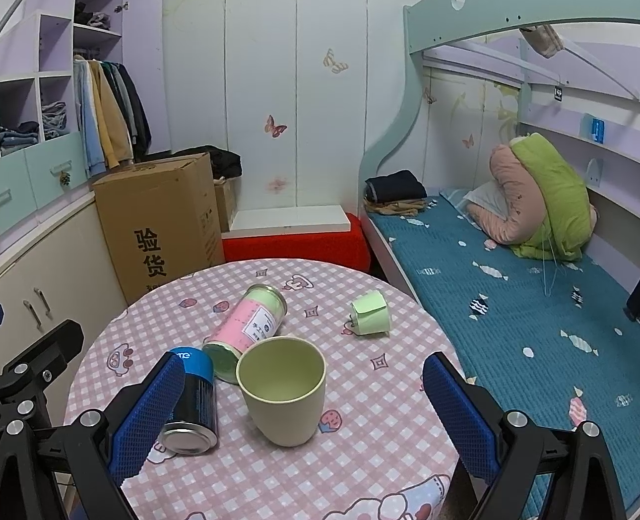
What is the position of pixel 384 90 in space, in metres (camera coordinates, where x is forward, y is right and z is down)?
(1.569, 0.390, -0.994)

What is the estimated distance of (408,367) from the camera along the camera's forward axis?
1.252ft

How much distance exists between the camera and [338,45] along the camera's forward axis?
1.42m

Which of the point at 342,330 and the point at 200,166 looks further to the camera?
the point at 200,166

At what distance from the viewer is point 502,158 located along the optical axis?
134.6 cm

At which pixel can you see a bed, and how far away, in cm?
[532,317], 86.8 cm

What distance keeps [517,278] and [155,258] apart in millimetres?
1522

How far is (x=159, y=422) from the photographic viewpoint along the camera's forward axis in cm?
8.1

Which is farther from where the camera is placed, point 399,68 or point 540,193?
point 399,68

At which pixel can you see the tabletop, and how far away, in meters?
[284, 505], 0.221 meters

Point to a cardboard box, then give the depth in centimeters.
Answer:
(160, 227), 108.3 centimeters

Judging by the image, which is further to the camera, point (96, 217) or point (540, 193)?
point (540, 193)

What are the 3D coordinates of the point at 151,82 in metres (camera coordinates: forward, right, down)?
(1.319, -0.938, -1.020)

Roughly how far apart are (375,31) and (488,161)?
1132 mm

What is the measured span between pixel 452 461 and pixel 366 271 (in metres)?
1.44

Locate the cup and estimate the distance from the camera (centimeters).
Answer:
(282,390), 30.7 centimeters

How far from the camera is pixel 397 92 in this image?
62.01 inches

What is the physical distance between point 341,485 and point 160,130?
6.010 feet

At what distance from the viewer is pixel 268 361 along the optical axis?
290mm

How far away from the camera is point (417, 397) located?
337 mm

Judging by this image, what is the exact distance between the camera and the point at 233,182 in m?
1.75
